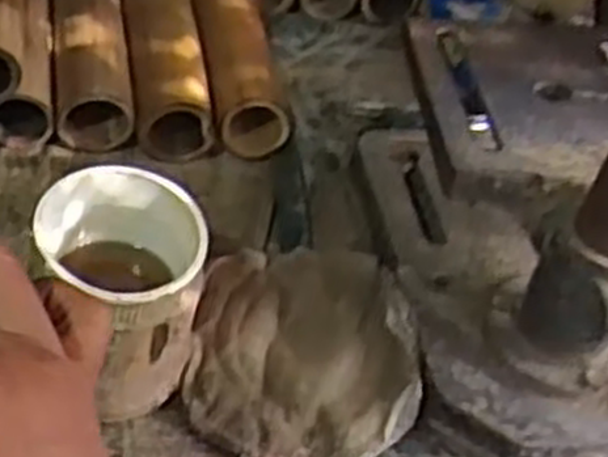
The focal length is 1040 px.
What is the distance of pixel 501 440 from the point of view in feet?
1.963

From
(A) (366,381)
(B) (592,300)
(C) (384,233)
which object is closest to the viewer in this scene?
(B) (592,300)

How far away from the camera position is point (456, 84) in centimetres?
66.9

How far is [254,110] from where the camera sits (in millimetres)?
795

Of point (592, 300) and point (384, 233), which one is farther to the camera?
point (384, 233)

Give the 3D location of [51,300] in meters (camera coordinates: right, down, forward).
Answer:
(-0.075, 0.021, 0.305)

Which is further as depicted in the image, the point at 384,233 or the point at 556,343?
the point at 384,233

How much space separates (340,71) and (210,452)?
15.39 inches

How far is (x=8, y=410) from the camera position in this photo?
0.231 metres

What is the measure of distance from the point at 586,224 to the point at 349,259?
0.175 meters

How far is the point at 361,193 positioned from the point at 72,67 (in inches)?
9.01

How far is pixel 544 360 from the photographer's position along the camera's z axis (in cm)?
62.7

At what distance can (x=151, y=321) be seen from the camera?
0.552m

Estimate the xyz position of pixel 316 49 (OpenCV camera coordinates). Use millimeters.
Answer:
(9, -150, 903)

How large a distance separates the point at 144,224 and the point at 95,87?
0.168 meters

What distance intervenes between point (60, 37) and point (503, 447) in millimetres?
444

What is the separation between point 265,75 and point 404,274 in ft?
0.648

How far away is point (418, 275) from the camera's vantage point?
677mm

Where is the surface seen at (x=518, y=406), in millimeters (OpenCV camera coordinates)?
(122, 103, 615)

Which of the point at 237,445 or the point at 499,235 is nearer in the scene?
the point at 237,445

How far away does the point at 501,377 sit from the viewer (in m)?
0.630

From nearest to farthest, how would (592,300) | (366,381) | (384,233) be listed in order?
(592,300) < (366,381) < (384,233)

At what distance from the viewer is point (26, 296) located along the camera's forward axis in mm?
283
